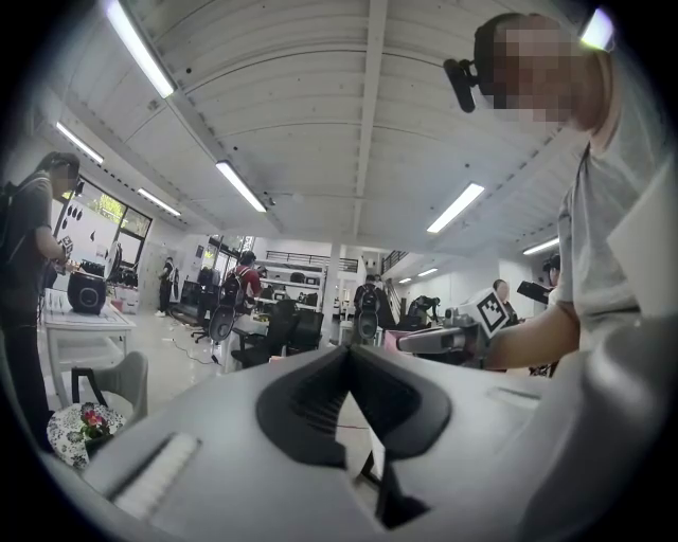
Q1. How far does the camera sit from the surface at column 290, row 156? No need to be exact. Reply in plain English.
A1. The range from the camera to the surface at column 290, row 156 is 1.8 m.

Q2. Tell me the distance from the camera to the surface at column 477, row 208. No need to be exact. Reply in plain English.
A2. From the viewpoint of this photo, the surface at column 477, row 208 is 2.1 m away.

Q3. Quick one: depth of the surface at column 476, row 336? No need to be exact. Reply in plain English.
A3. The distance from the camera to the surface at column 476, row 336 is 0.2 m.

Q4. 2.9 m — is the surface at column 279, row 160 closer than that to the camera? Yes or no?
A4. yes

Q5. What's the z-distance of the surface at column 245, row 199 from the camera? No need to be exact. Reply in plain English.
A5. The surface at column 245, row 199 sits 2.8 m from the camera.

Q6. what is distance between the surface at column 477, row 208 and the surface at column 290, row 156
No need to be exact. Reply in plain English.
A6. Taking depth into account, the surface at column 477, row 208 and the surface at column 290, row 156 are 2.9 m apart.

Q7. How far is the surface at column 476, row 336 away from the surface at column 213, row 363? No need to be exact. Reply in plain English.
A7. The real-world distance between the surface at column 476, row 336 and the surface at column 213, row 363 is approximately 2.9 m.

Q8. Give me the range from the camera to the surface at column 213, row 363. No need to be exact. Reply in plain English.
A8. Relative to the camera, the surface at column 213, row 363 sits at a depth of 1.7 m.

